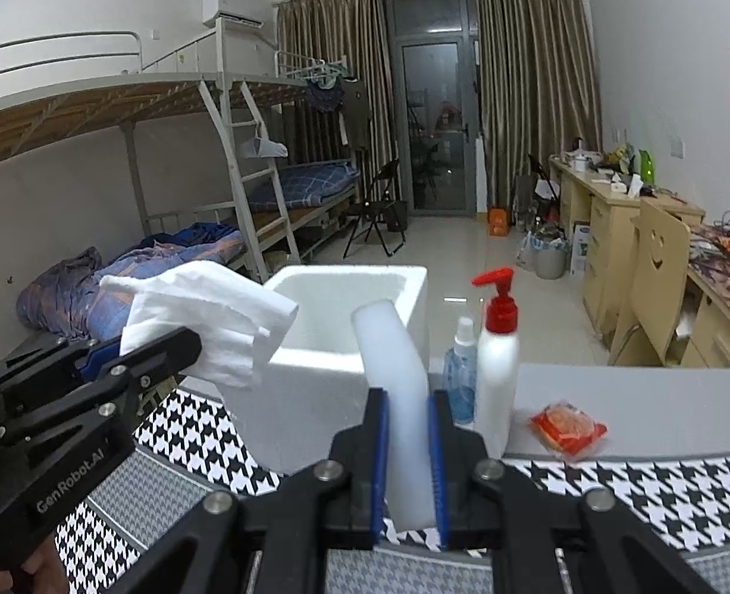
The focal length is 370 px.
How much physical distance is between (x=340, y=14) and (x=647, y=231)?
3.674 meters

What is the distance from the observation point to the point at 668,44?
114.4 centimetres

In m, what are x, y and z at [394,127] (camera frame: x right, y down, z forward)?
(0.266, -1.758, 3.492)

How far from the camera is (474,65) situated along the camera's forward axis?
3027 mm

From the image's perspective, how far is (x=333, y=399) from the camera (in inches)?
10.31

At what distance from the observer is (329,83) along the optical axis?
2.550m

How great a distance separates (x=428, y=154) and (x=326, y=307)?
142.69 inches

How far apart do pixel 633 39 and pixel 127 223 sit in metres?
3.817

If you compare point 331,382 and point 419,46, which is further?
point 419,46

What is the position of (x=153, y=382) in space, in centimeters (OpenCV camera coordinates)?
(-9.2, 3.5, 13.5)

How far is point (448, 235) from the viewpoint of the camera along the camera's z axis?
3.302 meters

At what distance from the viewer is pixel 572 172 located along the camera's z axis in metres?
2.069

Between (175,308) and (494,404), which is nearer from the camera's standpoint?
(175,308)

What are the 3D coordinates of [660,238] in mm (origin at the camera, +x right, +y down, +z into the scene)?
(856, -181, 802)

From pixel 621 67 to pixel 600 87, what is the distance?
661 millimetres

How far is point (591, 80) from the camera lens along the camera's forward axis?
99.60 inches

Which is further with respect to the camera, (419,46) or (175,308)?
(419,46)

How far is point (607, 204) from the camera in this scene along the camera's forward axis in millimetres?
1408

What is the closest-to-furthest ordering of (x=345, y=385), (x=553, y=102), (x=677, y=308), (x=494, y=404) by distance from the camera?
(x=345, y=385) → (x=494, y=404) → (x=677, y=308) → (x=553, y=102)

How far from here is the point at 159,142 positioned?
228.0cm

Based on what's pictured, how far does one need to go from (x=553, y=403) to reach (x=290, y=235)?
196.8cm

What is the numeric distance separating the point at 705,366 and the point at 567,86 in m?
3.224

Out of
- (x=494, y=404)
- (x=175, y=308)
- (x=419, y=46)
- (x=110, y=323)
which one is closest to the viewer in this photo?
(x=175, y=308)
